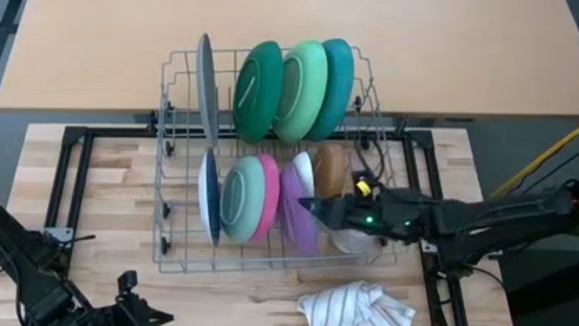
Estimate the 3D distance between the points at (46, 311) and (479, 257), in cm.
81.9
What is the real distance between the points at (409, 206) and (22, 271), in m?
0.61
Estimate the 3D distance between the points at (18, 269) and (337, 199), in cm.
52.0
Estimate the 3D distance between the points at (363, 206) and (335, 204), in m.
0.08
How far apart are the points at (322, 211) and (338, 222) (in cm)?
7.8
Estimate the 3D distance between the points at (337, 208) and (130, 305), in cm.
38.3
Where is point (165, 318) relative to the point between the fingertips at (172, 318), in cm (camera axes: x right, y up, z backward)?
-1.2, 0.2, 0.7
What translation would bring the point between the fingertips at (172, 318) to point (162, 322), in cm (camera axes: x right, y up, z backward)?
-1.4, -0.1, 2.6
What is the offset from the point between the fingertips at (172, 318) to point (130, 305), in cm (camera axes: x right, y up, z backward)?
-5.1, 5.1, 11.6
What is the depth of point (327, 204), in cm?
80.6
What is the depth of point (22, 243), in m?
0.87
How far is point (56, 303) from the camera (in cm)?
69.5
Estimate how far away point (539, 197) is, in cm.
71.2
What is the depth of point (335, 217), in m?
0.74
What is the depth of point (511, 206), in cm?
72.5
